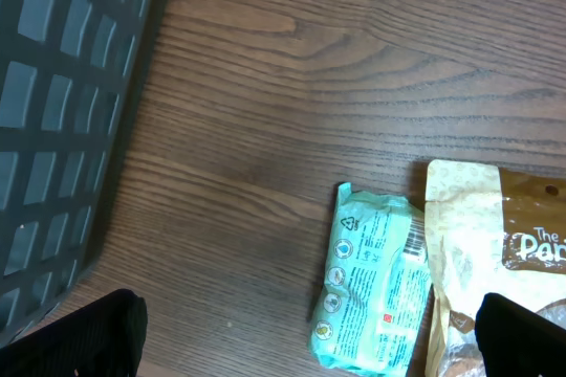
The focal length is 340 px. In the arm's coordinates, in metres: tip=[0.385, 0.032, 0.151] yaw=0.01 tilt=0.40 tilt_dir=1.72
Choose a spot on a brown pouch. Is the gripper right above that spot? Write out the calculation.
Brown pouch: pixel (534, 236)
Going straight down, the gripper lands at: (317, 223)
Offset right in the image ≈ 0.128 m
Offset up in the image ≈ 0.002 m
Image right, in the arm's axes = (cos(yaw), sin(yaw)) = (cos(0.01), sin(0.01)) = (1.000, 0.010)
Image up, in the arm's axes = (-sin(yaw), cos(yaw)) = (-0.010, 1.000)
Move = offset right * image right + offset up * image up = 0.128 * (1.000, 0.010) + 0.002 * (-0.010, 1.000) = (0.128, 0.003) m
Target = tip + move = (0.385, 0.032) + (0.128, 0.003) = (0.513, 0.035) m
Length of the move = sqrt(0.128^2 + 0.003^2) = 0.128 m
Lined up (within 0.02 m)? 0.128 >= 0.02, so no
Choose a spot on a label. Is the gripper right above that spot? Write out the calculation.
Label: pixel (564, 236)
Going straight down, the gripper lands at: (317, 223)
Offset right in the image ≈ 0.145 m
Offset up in the image ≈ 0.003 m
Image right, in the arm's axes = (cos(yaw), sin(yaw)) = (cos(0.01), sin(0.01)) = (1.000, 0.010)
Image up, in the arm's axes = (-sin(yaw), cos(yaw)) = (-0.010, 1.000)
Move = offset right * image right + offset up * image up = 0.145 * (1.000, 0.010) + 0.003 * (-0.010, 1.000) = (0.145, 0.004) m
Target = tip + move = (0.385, 0.032) + (0.145, 0.004) = (0.530, 0.036) m
Length of the move = sqrt(0.145^2 + 0.004^2) = 0.145 m
Lined up (within 0.02 m)? 0.145 >= 0.02, so no
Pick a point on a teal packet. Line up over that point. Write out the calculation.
Teal packet: pixel (371, 305)
Going straight down, the gripper lands at: (317, 223)
Offset right in the image ≈ 0.037 m
Offset up in the image ≈ -0.050 m
Image right, in the arm's axes = (cos(yaw), sin(yaw)) = (cos(0.01), sin(0.01)) = (1.000, 0.010)
Image up, in the arm's axes = (-sin(yaw), cos(yaw)) = (-0.010, 1.000)
Move = offset right * image right + offset up * image up = 0.037 * (1.000, 0.010) + (-0.050) * (-0.010, 1.000) = (0.037, -0.050) m
Target = tip + move = (0.385, 0.032) + (0.037, -0.050) = (0.422, -0.018) m
Length of the move = sqrt(0.037^2 + (-0.050)^2) = 0.062 m
Lined up before the move (within 0.02 m)? 0.062 >= 0.02, so no
